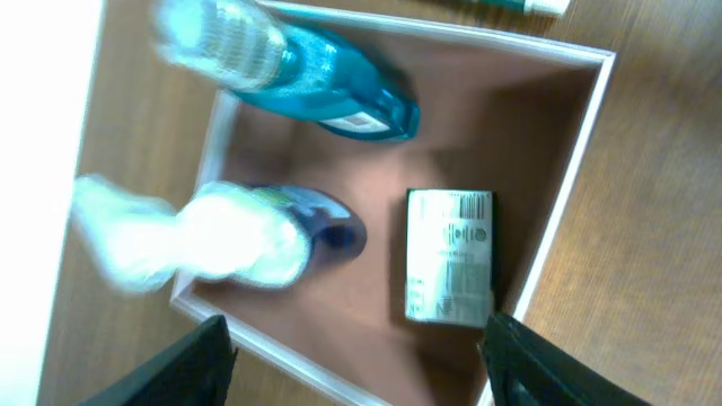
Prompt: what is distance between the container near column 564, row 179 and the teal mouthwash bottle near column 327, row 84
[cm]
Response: 10.7

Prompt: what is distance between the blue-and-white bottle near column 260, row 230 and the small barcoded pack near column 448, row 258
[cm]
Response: 12.0

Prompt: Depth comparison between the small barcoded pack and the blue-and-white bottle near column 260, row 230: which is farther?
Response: small barcoded pack

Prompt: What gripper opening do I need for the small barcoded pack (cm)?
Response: 5.4

